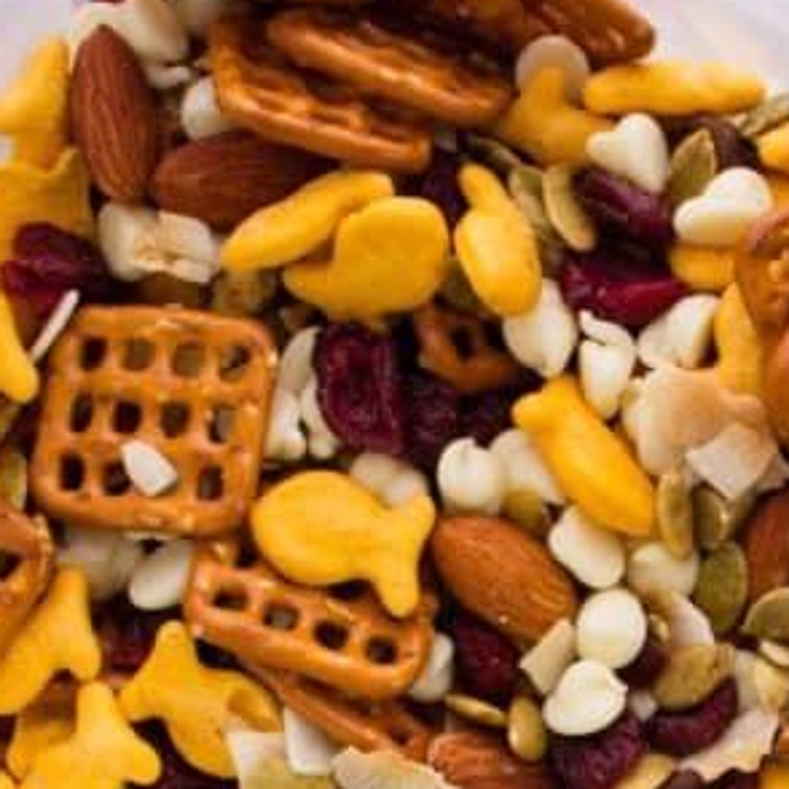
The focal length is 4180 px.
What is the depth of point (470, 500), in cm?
51.5
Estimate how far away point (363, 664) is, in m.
0.511
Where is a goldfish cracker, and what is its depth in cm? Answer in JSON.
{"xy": [344, 538], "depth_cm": 51.1}
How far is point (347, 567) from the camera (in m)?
0.512
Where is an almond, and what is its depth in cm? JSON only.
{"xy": [114, 116], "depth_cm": 50.8}
